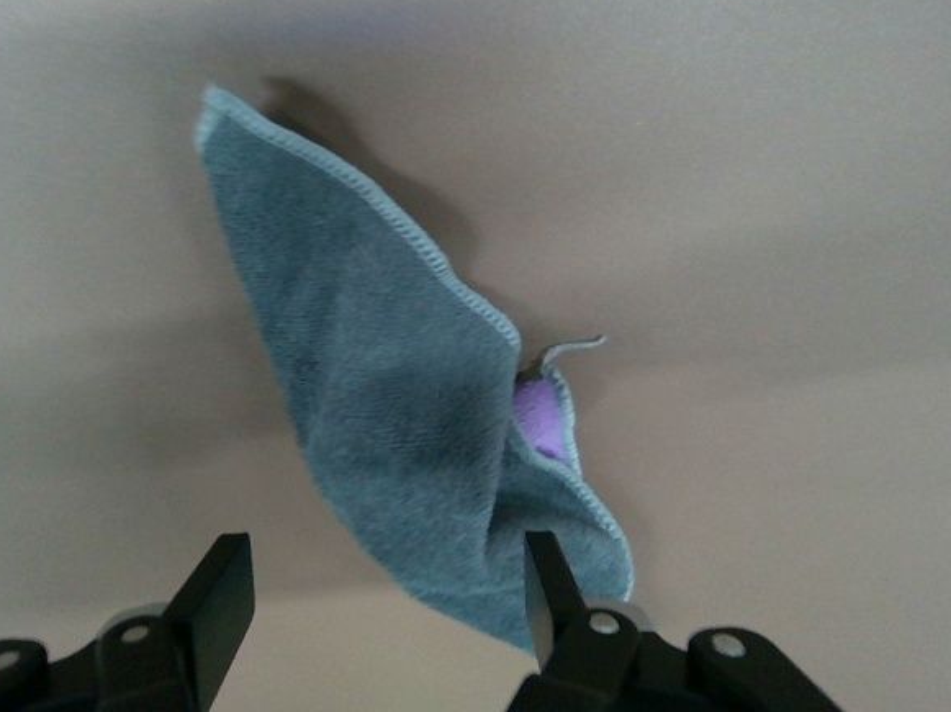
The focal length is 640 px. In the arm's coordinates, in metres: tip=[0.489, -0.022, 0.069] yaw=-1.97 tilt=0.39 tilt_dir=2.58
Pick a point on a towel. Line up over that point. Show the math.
Towel: at (439, 459)
Spot straight below the gripper: (406, 427)
Error right in the picture ≈ 0.010 m
Error up in the picture ≈ -0.011 m
Picture right, in the arm's axes = (cos(yaw), sin(yaw)) = (cos(-1.97), sin(-1.97)) = (-0.389, -0.921)
Picture up, in the arm's axes = (-sin(yaw), cos(yaw)) = (0.921, -0.389)
Move = error right × picture right + error up × picture up = 0.010 × (-0.389, -0.921) + (-0.011) × (0.921, -0.389) = (-0.014, -0.005) m
Goal = tip + move = (0.489, -0.022) + (-0.014, -0.005) = (0.475, -0.027) m
Distance to move = √((-0.014)² + (-0.005)²) = 0.015 m
Lined up before the move (within 0.02 m)? 0.015 < 0.02, so yes
